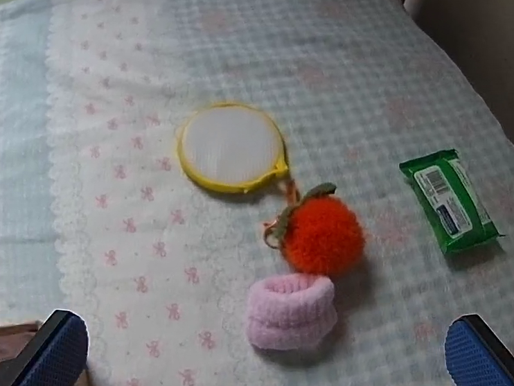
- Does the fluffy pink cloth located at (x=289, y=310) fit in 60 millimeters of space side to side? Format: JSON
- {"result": false}
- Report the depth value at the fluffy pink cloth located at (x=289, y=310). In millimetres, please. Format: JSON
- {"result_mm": 319}
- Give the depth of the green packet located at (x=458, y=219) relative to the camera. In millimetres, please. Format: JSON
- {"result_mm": 393}
